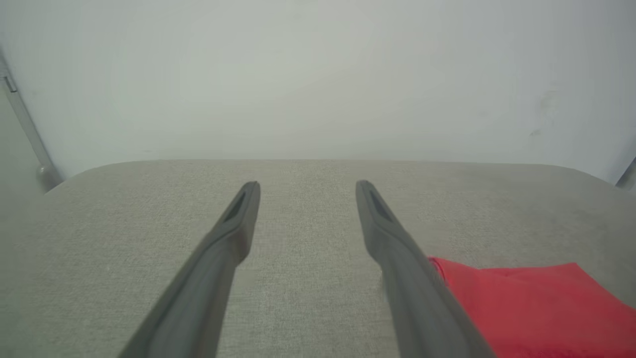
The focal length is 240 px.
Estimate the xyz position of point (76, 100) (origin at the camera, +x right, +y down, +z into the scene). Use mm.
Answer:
(-580, -167, 557)

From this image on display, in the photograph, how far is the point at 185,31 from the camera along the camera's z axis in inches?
20.07

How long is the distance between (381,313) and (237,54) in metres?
0.560

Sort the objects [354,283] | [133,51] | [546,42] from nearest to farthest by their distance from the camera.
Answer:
[354,283], [133,51], [546,42]

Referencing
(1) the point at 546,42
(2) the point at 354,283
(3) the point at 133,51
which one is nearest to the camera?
(2) the point at 354,283

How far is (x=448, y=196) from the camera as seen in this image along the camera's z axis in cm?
37.5

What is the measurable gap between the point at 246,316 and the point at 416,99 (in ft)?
2.045

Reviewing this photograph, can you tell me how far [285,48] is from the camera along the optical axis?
54.7cm

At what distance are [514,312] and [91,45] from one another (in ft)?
2.694

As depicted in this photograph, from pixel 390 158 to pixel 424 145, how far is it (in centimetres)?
10.4

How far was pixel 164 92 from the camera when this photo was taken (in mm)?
567

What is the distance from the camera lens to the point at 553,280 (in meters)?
0.231

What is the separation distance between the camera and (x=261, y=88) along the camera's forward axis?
1.912ft

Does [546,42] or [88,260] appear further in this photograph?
[546,42]

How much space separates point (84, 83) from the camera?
1.770 ft

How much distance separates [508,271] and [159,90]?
714mm

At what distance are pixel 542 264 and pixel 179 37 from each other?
0.723m

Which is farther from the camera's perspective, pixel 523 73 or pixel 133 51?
pixel 523 73

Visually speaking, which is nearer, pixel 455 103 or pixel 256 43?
pixel 256 43

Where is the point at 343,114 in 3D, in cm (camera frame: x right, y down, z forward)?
(6.4, -14.5, 63.4)

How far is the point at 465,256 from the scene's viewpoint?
26.9cm

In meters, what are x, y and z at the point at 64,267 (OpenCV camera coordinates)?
(-0.252, 0.097, 0.227)

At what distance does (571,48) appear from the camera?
2.025ft
